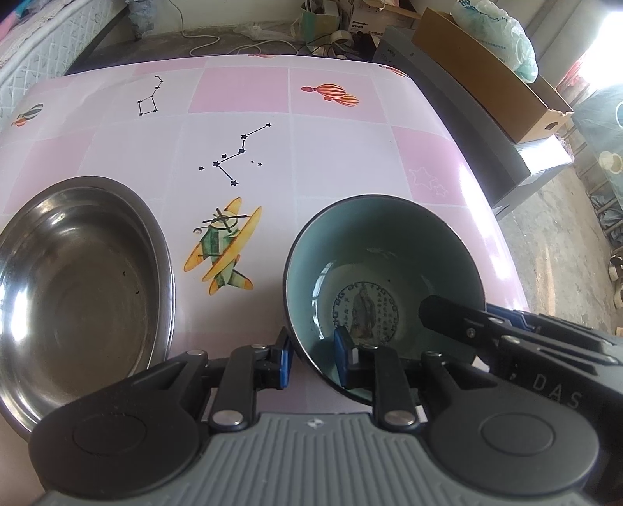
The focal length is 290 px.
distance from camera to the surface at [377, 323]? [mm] 176 millimeters
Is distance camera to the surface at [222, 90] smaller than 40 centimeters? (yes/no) yes
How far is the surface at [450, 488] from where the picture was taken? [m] 0.037 meters
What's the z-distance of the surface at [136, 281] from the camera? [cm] 16.5 centimeters
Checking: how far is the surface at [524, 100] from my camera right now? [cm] 39.4 centimeters
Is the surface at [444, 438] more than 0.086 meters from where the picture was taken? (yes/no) no
